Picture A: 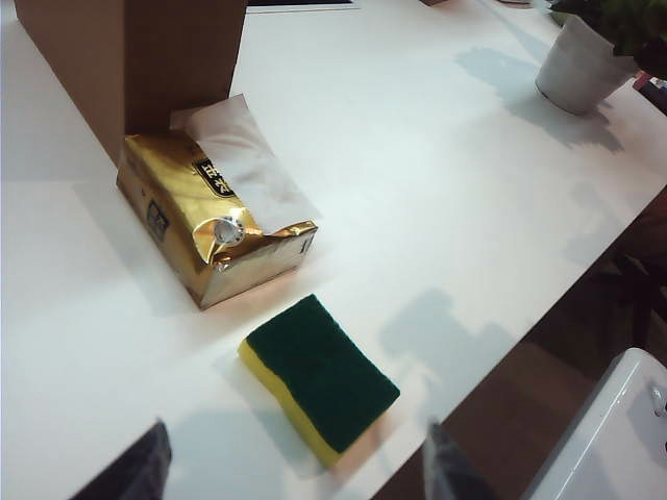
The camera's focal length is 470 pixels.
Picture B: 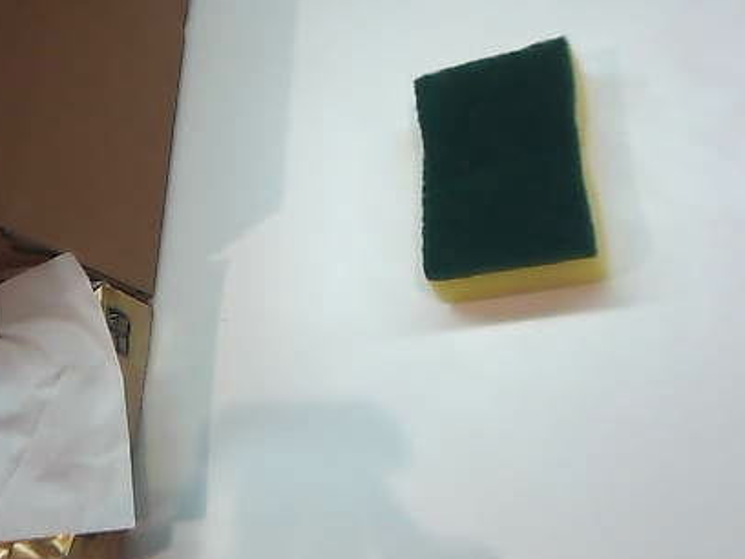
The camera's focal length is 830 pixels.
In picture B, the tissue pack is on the left.
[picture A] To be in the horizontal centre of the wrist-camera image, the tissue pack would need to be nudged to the right.
